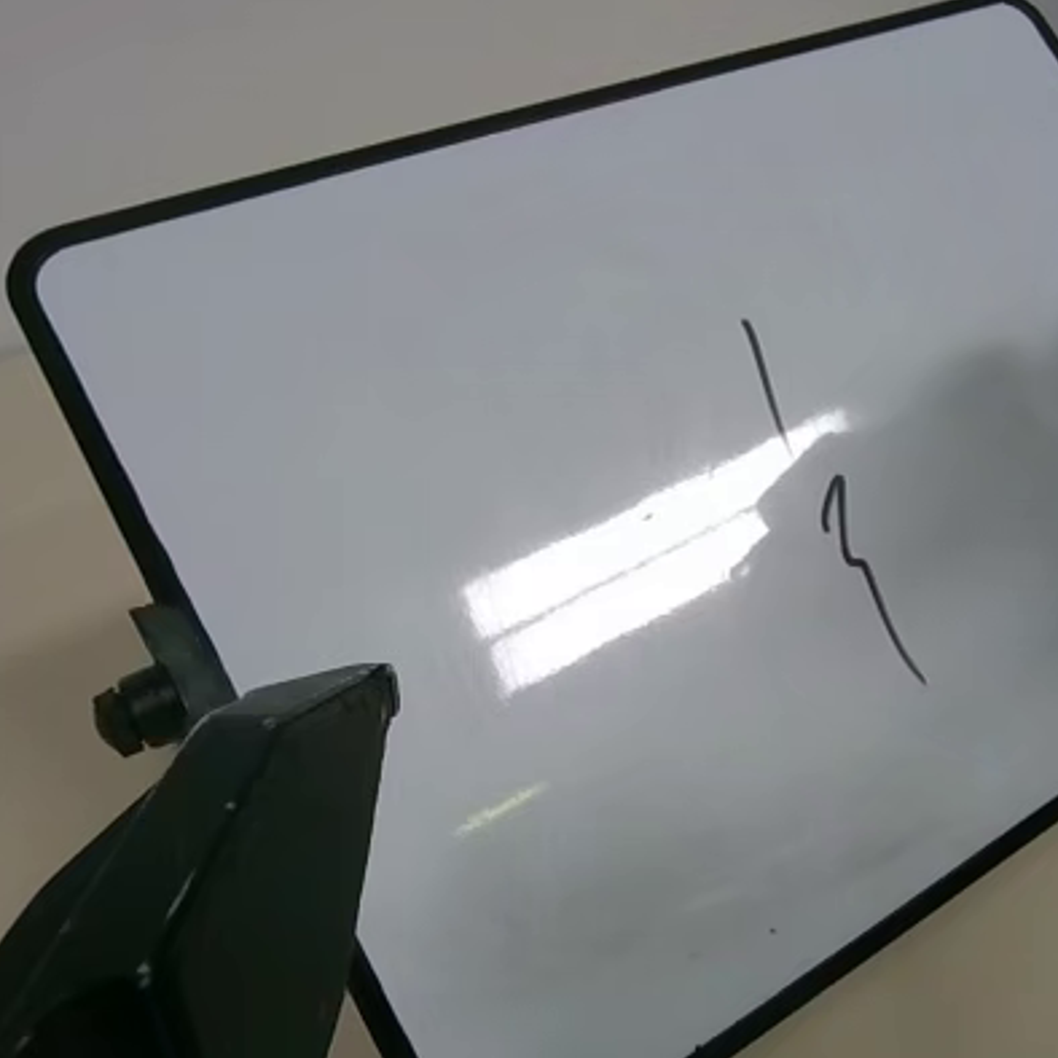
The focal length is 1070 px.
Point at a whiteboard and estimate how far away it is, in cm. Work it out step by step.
Pixel: (710, 417)
Edges: (537, 107), (933, 903)
Size in the image = sqrt((933 - 537)^2 + (903 - 107)^2) = 889 px
Real size: about 19.7 cm
Depth = focal length * real size / size in the image = 1070 * 19.7 / 889 = 23.7 cm
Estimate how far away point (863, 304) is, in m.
0.260
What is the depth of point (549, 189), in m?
0.237
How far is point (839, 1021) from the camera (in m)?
0.221
